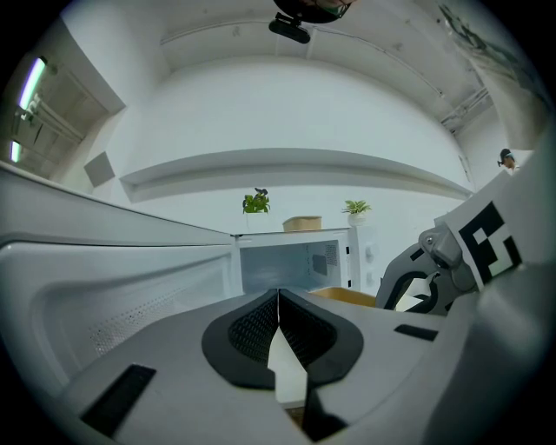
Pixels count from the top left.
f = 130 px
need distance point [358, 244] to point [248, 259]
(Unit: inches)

17.3

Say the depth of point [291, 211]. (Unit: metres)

0.788

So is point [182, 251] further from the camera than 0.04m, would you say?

Yes.

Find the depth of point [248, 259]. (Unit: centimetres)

56.9

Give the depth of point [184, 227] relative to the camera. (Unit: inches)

4.4

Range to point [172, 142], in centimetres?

62.8

